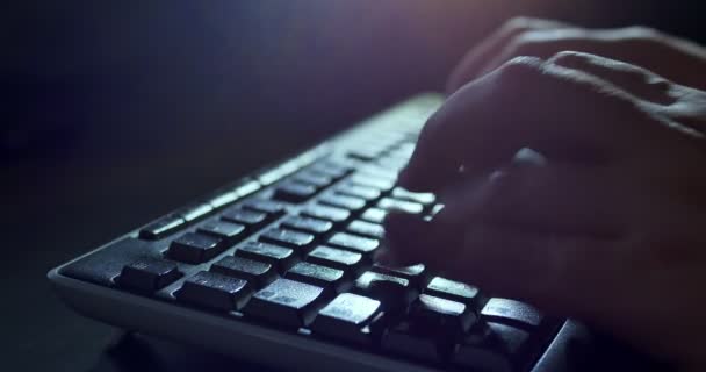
Operator: Find the distance between the spot at pixel 487,117 and the keyboard key near 285,303.
Robot: 8.3cm
Operator: Let me know the depth of the keyboard key near 285,303.
Robot: 31.4cm
Operator: How far apart, point to point, are the spot at pixel 480,109 and the spot at pixel 172,307?
Robot: 10.9cm
Operator: Range to the spot at pixel 2,267?
Robot: 39.3cm
Operator: From this vantage point, how far off is the spot at pixel 480,109?
Robot: 33.5cm
Operator: Give the depth of the spot at pixel 172,307 relative to the camera.
Robot: 32.4cm
